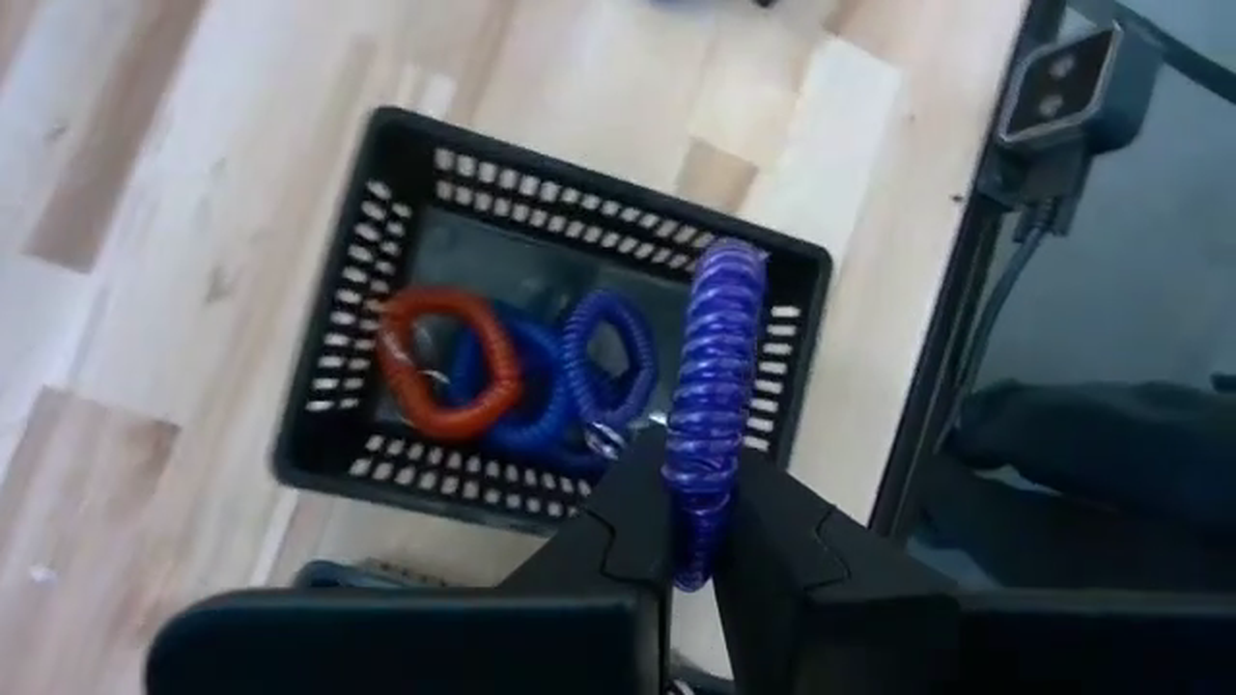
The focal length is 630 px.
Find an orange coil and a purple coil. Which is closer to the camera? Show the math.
Orange coil: at (449, 423), depth ≈ 21.3 cm
Purple coil: at (705, 423), depth ≈ 8.2 cm
Compare the depths: 8.2 < 21.3
Closer to the camera: purple coil
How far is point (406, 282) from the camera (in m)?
0.232
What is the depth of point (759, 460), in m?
0.090
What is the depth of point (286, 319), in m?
0.226
